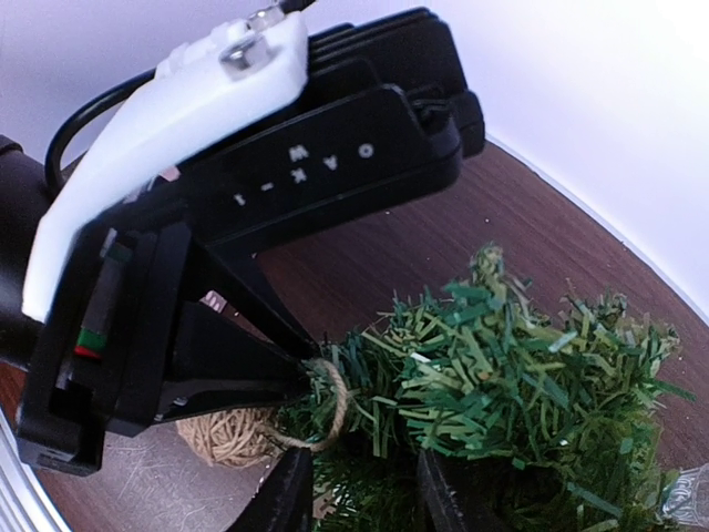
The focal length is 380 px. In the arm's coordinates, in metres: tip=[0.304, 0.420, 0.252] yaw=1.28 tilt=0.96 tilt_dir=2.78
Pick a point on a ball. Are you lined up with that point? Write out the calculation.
Ball: at (227, 435)
Where the gripper would land, going straight down: (359, 465)
Gap right in the picture ≈ -0.050 m
Gap up in the picture ≈ 0.010 m
Picture right, in the arm's axes = (cos(yaw), sin(yaw)) = (cos(1.28), sin(1.28)) = (0.287, 0.958)
Picture up, in the arm's axes = (-sin(yaw), cos(yaw)) = (-0.958, 0.287)
Move = gap right · picture right + gap up · picture up = -0.050 · (0.287, 0.958) + 0.010 · (-0.958, 0.287) = (-0.024, -0.045) m
Goal = tip + move = (0.304, 0.420) + (-0.024, -0.045) = (0.280, 0.375) m
Distance to move = √((-0.024)² + (-0.045)²) = 0.051 m
Lined up (within 0.02 m)? 0.051 ≥ 0.02, so no
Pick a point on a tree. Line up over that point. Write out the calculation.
Tree: at (499, 377)
Where the gripper would land, going straight down: (359, 465)
Gap right in the picture ≈ 0.024 m
Gap up in the picture ≈ 0.015 m
Picture right, in the arm's axes = (cos(yaw), sin(yaw)) = (cos(1.28), sin(1.28)) = (0.287, 0.958)
Picture up, in the arm's axes = (-sin(yaw), cos(yaw)) = (-0.958, 0.287)
Move = gap right · picture right + gap up · picture up = 0.024 · (0.287, 0.958) + 0.015 · (-0.958, 0.287) = (-0.007, 0.027) m
Goal = tip + move = (0.304, 0.420) + (-0.007, 0.027) = (0.297, 0.447) m
Distance to move = √((-0.007)² + 0.027²) = 0.028 m
Lined up to begin with (within 0.02 m)? 0.028 ≥ 0.02, so no
